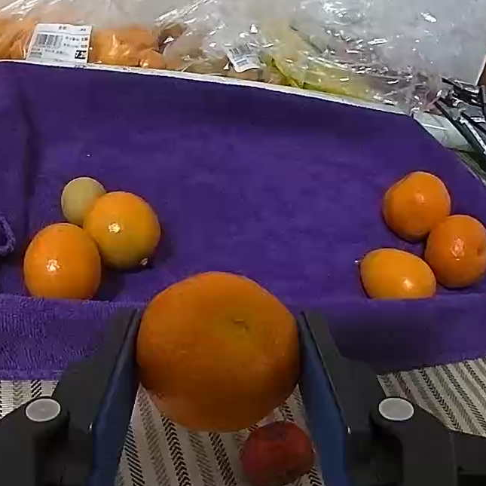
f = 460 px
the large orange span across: 0.038 m.
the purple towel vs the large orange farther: The purple towel.
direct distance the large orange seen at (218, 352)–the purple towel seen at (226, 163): 0.213 m.
